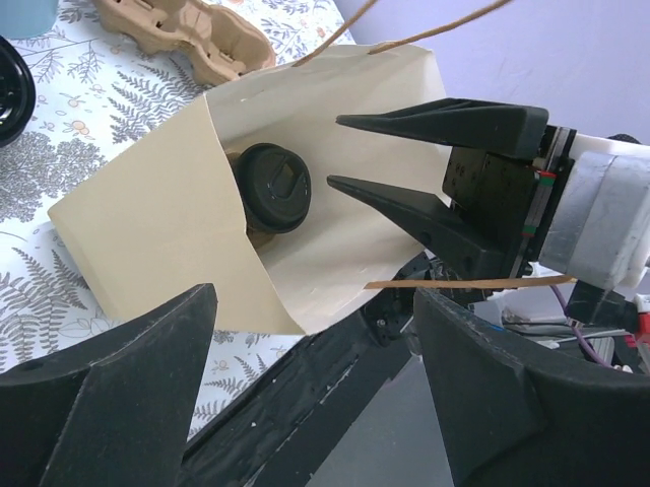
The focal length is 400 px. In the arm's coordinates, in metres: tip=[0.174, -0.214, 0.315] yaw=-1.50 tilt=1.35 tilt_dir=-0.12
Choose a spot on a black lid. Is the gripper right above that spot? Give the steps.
Black lid: at (274, 182)
Going straight down, the gripper lands at: (106, 365)
Offset right in the picture ≈ 0.080 m
Offset up in the picture ≈ 0.159 m
Picture right, in the arm's axes = (cos(yaw), sin(yaw)) = (cos(-1.50), sin(-1.50)) = (0.071, -0.997)
Picture up, in the arm's axes = (-sin(yaw), cos(yaw)) = (0.997, 0.071)
Move = offset right × picture right + offset up × picture up = 0.080 × (0.071, -0.997) + 0.159 × (0.997, 0.071) = (0.164, -0.068) m
New position = tip + move = (0.174, -0.214) + (0.164, -0.068) = (0.338, -0.282) m
Distance to move = √(0.164² + (-0.068)²) = 0.178 m
Lined up (within 0.02 m)? 0.178 ≥ 0.02, so no
